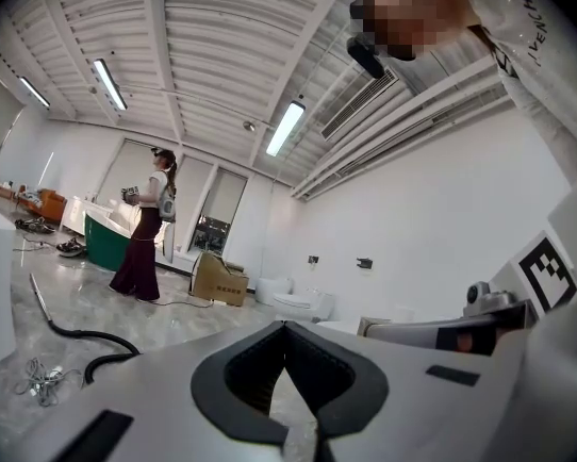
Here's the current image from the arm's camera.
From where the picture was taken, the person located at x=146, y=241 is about 1.3 metres away.
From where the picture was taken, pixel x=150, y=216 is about 1.3 metres away.
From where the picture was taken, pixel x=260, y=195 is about 3.9 metres away.
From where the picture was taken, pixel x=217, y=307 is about 2.0 metres away.
